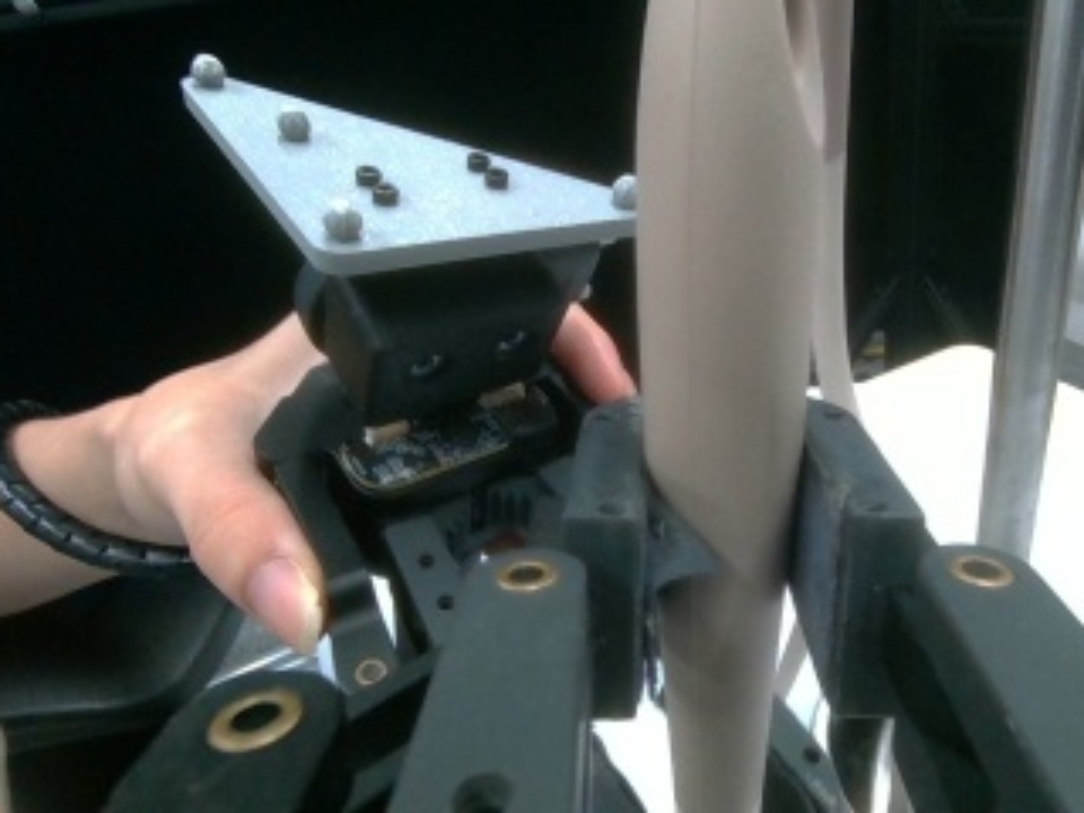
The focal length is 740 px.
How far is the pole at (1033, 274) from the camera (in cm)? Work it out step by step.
Physical span ≈ 1.8 cm
Endpoints: (1006, 270), (1073, 280)
Span in the image = √((1073 - 1006)² + (280 - 270)²) = 68 px
Depth = focal length · physical span / span in the image = 740 · 1.8 / 68 = 19.6 cm
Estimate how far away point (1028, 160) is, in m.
0.193
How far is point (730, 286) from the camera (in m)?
0.078
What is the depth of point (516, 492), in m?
0.173
